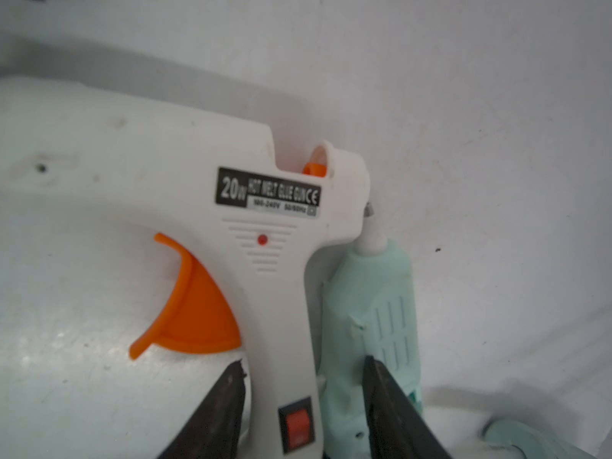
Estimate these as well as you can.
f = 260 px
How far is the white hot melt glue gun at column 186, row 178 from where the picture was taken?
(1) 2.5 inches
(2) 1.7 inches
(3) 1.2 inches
1
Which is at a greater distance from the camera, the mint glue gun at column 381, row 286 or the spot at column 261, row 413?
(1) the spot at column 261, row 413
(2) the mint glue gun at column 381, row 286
2
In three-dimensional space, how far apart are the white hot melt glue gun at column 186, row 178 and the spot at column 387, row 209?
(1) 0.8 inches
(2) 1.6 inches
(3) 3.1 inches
3
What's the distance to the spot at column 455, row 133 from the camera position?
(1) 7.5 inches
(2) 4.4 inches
2
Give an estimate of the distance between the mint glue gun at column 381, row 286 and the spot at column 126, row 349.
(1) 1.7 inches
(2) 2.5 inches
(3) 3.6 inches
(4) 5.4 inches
3
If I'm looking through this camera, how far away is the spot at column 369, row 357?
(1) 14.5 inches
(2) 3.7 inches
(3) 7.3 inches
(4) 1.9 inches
2
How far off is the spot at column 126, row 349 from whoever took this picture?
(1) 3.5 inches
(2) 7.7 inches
1
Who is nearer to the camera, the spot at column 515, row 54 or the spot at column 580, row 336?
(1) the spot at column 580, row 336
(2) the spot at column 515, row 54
2
